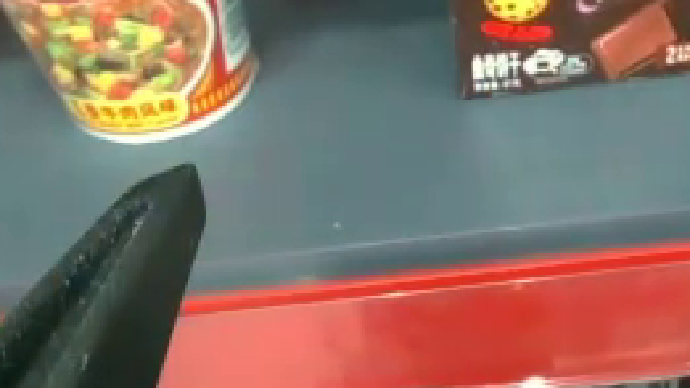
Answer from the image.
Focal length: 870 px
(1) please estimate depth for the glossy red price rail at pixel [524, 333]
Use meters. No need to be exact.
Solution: 0.24 m or so.
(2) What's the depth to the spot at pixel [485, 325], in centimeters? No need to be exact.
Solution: Close to 24 cm.
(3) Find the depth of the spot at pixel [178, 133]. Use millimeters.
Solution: The camera is 309 mm from the spot at pixel [178, 133].
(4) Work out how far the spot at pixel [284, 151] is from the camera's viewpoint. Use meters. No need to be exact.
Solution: Approximately 0.29 m.
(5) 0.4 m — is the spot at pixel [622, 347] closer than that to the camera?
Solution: Yes.
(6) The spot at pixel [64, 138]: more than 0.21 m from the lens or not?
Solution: Yes.
